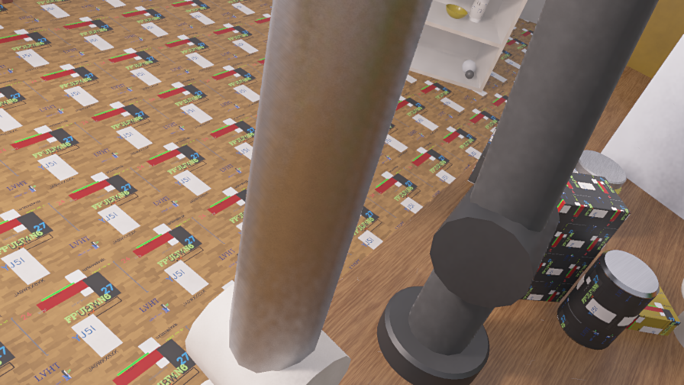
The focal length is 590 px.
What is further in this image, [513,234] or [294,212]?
[513,234]

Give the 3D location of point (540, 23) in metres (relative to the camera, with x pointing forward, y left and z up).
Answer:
(0.434, -0.146, 0.125)

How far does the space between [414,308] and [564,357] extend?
222 mm

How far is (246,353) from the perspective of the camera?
383mm

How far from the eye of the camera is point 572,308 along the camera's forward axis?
0.727m

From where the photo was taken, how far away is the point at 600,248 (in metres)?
0.718

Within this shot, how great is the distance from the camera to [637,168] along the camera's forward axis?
3.559 ft

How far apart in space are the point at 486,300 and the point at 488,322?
0.665ft

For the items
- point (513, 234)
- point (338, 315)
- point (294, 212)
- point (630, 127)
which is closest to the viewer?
point (294, 212)

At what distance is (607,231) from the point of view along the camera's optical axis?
27.45 inches

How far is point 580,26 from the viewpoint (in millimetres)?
406

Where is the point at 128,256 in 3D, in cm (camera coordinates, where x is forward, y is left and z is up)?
(148.4, 53.7, -16.0)

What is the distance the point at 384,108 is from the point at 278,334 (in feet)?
0.562

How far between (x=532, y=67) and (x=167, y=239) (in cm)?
128.9

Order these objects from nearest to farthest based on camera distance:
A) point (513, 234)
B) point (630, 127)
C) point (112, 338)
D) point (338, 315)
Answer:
point (513, 234) → point (338, 315) → point (630, 127) → point (112, 338)

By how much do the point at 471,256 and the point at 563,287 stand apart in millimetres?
305

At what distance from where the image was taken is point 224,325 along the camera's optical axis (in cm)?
40.7

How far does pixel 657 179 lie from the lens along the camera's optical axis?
1063 mm

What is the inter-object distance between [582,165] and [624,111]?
58.7cm

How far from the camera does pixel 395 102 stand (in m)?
0.256

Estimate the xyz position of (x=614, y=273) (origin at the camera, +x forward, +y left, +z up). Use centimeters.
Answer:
(67.9, -31.4, -9.4)

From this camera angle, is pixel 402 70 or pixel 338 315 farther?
pixel 338 315
